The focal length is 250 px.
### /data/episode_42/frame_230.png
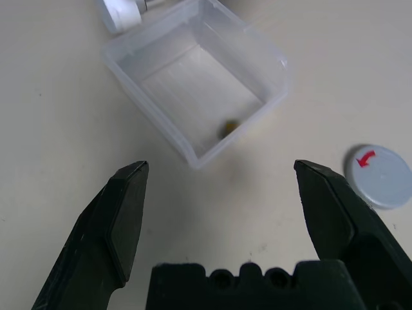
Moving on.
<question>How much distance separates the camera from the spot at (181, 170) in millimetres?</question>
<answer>193 mm</answer>
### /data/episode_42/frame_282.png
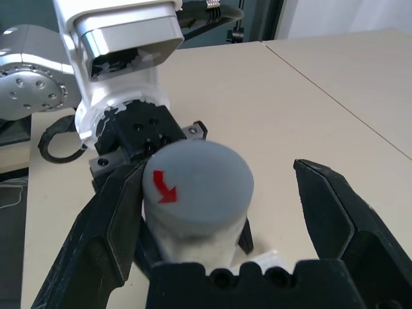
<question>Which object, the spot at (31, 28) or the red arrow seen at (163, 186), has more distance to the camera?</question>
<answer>the spot at (31, 28)</answer>
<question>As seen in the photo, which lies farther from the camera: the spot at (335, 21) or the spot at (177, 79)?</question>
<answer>the spot at (335, 21)</answer>
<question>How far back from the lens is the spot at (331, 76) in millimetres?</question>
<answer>656 mm</answer>
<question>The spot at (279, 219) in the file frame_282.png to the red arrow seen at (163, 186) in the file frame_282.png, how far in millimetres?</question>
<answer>261 mm</answer>
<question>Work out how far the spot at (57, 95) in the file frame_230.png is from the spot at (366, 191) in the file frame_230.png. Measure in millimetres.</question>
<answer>261 mm</answer>
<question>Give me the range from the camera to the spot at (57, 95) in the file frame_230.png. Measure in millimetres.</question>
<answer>213 mm</answer>
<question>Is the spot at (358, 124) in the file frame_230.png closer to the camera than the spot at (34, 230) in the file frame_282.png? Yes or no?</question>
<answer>yes</answer>
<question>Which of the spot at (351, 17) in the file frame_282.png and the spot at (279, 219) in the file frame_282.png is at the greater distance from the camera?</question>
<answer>the spot at (351, 17) in the file frame_282.png</answer>
